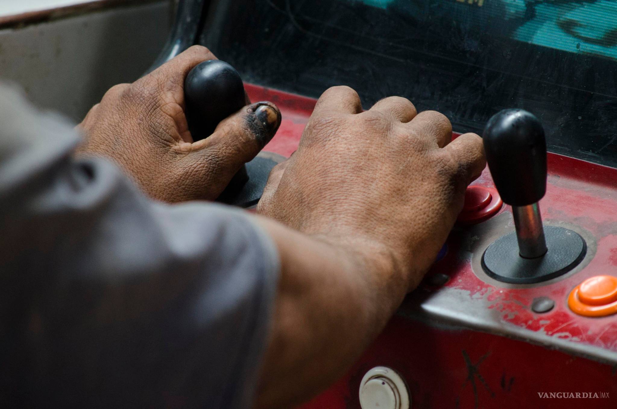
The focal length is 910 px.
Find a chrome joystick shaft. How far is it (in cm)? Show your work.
Location: (529, 230)
Edge pixels: (524, 206), (534, 258)
Apparent span = sqrt((534 - 524)^2 + (258 - 206)^2) = 53 px
Real span: about 2.0 cm
Depth = focal length * real span / apparent span = 910 * 2.0 / 53 = 34.3 cm
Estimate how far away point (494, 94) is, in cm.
43.5
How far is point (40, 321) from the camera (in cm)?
23.9
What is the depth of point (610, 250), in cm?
34.8
